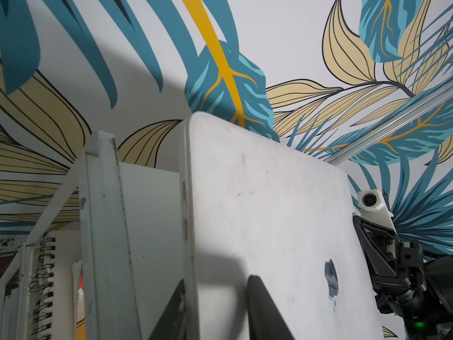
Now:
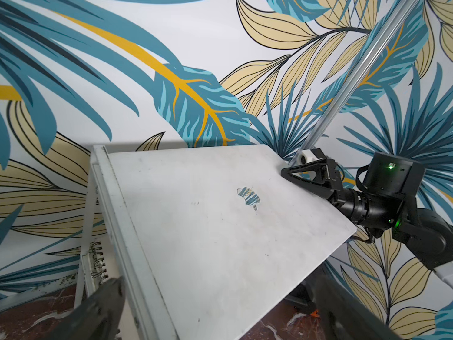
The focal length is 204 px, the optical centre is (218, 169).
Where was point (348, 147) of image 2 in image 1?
hidden
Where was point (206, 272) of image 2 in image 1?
out of view
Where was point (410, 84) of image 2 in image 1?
[426, 164]
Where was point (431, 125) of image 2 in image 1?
[430, 212]
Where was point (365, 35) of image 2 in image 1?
[407, 98]
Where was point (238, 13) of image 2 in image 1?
[327, 18]
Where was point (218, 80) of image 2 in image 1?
[266, 85]
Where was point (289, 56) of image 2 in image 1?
[341, 90]
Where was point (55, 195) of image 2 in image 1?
[8, 150]
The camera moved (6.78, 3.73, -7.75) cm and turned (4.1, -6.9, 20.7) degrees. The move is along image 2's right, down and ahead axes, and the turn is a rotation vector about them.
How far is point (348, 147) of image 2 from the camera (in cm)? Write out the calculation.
Same point in image 1: hidden, so can't triangulate
Depth by eye ≈ 73.2 cm
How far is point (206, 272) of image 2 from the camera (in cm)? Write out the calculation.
Same point in image 1: out of view, so can't triangulate
Depth by eye ≈ 17.5 cm
